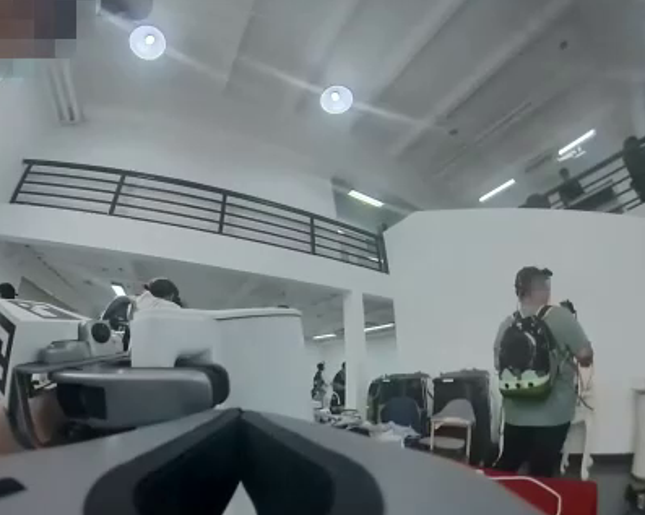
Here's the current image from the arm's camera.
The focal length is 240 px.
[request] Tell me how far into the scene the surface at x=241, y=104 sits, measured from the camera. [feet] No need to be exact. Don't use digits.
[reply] eleven feet
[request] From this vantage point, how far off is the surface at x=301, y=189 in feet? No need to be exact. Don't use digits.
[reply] thirteen feet
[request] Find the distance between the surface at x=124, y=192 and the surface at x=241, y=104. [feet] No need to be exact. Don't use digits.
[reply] seven feet
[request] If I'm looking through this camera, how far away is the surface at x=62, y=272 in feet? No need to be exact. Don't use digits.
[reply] seven feet
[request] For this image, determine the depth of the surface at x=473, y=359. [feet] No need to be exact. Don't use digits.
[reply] eight feet
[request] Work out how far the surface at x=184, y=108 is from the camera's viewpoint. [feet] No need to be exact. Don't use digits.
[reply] eleven feet
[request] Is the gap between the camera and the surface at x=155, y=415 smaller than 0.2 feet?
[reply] no
